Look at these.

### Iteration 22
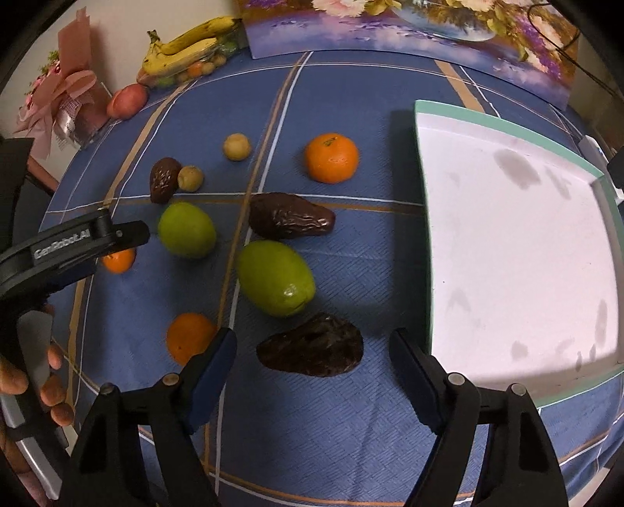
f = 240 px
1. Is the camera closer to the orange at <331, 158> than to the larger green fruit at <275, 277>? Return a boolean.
False
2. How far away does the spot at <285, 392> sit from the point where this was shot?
Somewhere near 131 mm.
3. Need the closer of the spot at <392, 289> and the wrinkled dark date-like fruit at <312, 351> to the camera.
The wrinkled dark date-like fruit at <312, 351>, by the look of it.

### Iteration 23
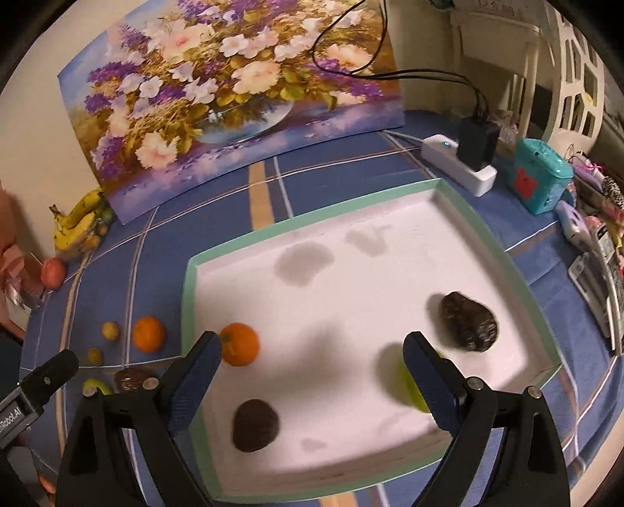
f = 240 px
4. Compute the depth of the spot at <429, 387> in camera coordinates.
Roughly 77 mm.
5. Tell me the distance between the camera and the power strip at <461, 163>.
Close to 250 mm.

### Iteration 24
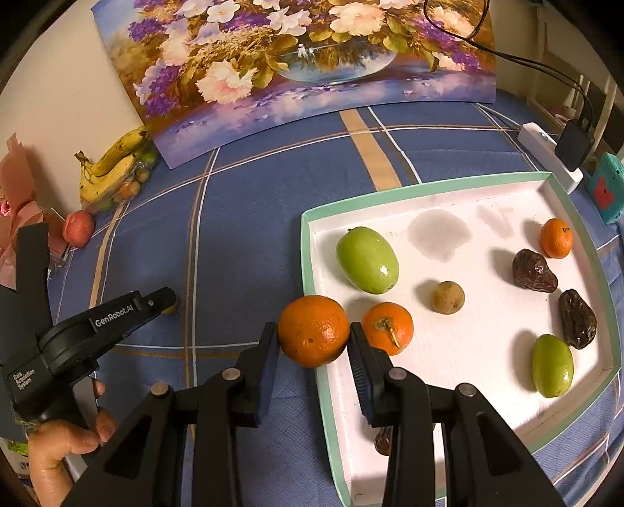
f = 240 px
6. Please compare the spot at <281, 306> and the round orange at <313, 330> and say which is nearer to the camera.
I'd say the round orange at <313, 330>.

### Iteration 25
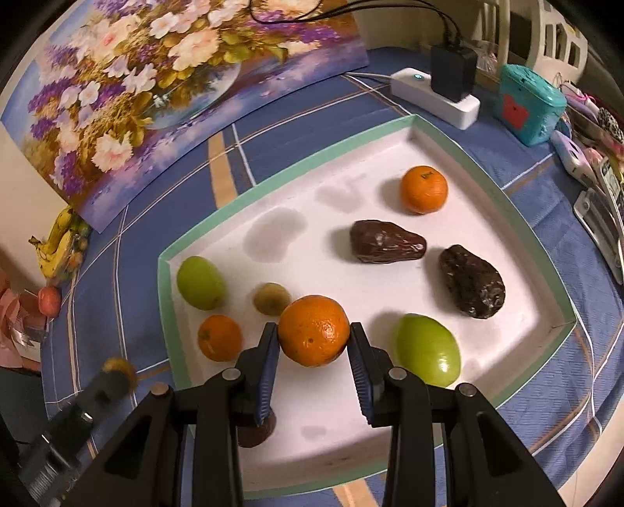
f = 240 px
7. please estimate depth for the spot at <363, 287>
Estimated at 170 mm.
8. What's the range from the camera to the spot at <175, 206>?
266 mm, roughly.
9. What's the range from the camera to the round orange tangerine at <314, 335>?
Maybe 101 mm.
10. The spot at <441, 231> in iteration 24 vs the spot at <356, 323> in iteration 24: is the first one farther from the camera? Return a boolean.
True
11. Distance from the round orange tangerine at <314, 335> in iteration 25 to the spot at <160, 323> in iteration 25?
roughly 196 mm
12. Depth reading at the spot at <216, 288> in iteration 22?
Looks like 158 mm.
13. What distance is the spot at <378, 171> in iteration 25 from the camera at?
Roughly 200 mm from the viewpoint.
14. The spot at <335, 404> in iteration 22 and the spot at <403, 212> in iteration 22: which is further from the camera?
Farther: the spot at <403, 212> in iteration 22
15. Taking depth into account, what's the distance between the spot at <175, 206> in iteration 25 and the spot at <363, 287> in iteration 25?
About 250 mm apart.
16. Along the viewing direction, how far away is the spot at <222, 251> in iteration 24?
Roughly 227 mm.
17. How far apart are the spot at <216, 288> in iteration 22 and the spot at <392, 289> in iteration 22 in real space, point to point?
117 mm or so.
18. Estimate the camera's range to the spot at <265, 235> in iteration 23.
The depth is 236 mm.
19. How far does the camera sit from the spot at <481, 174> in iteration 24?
Estimated at 198 mm.
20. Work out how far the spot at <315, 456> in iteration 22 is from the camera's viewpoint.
114 mm or so.
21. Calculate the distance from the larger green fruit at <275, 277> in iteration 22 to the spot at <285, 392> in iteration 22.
Best guess: 71 mm.
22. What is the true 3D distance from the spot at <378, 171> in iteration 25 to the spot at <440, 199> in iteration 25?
Roughly 69 mm.
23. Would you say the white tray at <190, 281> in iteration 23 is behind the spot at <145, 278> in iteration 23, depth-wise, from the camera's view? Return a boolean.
False
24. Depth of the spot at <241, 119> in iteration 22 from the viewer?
I'd say 211 mm.
